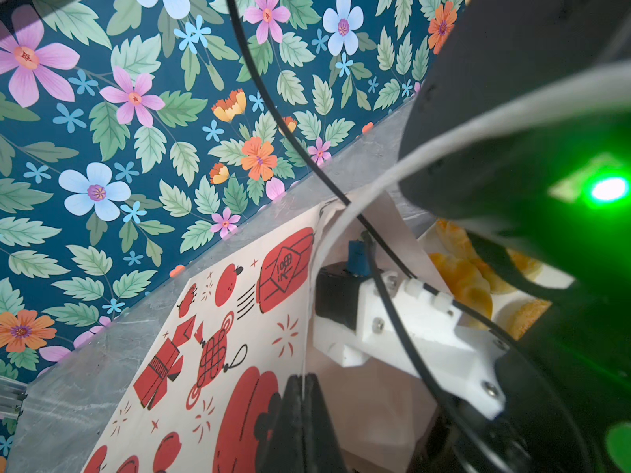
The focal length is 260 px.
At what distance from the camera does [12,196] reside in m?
0.35

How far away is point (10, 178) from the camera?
13.46 inches

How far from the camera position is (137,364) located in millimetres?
388

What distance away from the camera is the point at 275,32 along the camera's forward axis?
0.44 meters

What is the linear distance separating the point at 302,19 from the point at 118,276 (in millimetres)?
531

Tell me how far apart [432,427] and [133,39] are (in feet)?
1.64

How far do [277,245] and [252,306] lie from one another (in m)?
0.04

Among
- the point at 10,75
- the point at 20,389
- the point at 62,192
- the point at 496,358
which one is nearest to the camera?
the point at 496,358

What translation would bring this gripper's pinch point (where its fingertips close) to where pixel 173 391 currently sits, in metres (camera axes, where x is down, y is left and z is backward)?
(0.042, 0.088, -0.073)

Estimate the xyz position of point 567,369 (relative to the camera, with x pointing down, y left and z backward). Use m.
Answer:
(0.038, -0.078, -0.084)

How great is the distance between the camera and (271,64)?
0.45m

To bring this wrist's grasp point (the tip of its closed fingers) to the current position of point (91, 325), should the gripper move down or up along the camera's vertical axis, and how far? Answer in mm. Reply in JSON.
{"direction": "down", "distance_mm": 104}

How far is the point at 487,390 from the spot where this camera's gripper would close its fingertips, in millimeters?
69

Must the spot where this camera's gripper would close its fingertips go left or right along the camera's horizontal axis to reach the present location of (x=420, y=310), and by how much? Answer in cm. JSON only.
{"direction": "right", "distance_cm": 5.2}

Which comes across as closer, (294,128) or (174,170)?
(174,170)

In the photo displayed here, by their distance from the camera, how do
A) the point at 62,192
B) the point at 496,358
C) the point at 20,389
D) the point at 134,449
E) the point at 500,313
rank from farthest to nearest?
1. the point at 20,389
2. the point at 62,192
3. the point at 500,313
4. the point at 134,449
5. the point at 496,358

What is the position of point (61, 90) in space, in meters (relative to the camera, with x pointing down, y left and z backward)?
(-0.179, 0.332, -0.335)

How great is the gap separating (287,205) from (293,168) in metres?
0.09

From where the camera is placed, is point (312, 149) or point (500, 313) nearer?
point (500, 313)

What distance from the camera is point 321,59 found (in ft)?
1.62

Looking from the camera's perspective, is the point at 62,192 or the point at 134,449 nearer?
the point at 134,449

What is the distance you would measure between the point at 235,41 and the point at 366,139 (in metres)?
0.29

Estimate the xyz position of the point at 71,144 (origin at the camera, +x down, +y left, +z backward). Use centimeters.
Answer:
(-12.2, 34.6, -36.2)

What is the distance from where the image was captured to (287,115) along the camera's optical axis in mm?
506

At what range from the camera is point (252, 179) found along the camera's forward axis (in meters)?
0.52

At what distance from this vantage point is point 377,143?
536mm

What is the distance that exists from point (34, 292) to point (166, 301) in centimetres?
20.3
